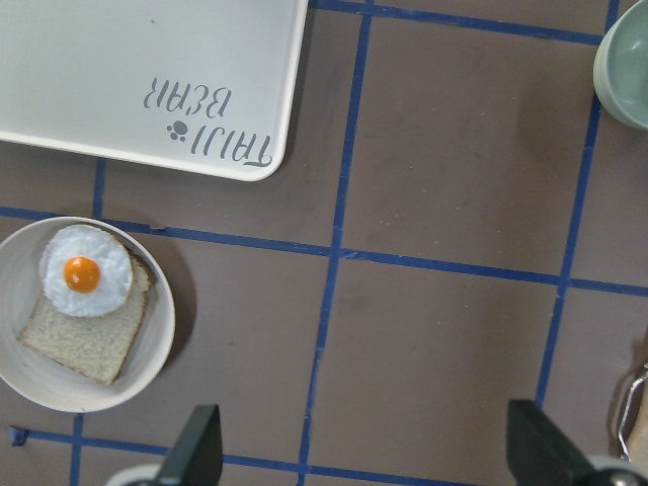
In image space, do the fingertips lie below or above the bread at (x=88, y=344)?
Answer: below
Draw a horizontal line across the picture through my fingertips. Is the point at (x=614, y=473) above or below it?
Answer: below
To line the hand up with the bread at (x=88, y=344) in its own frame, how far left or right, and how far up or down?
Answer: 25.3 centimeters left, then 7.3 centimeters down
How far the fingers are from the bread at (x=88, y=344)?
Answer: 40.5 centimeters
